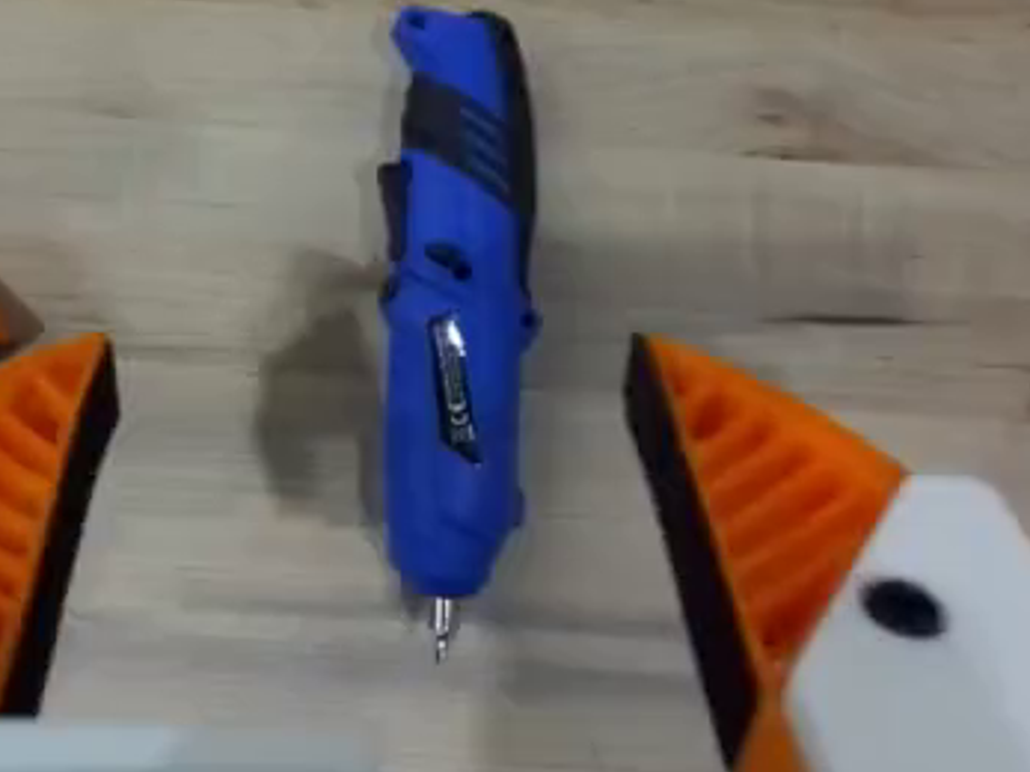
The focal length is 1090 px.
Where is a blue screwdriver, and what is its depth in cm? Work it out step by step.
Pixel: (461, 176)
Opposite edges: (454, 12), (465, 597)
Size in pixels = sqrt((465 - 454)^2 + (597 - 12)^2) = 585 px
Physical size ≈ 20.1 cm
Depth = focal length * physical size / size in pixels = 1090 * 20.1 / 585 = 37.5 cm
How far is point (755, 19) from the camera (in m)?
0.409
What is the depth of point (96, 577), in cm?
40.9
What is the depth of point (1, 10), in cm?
41.3
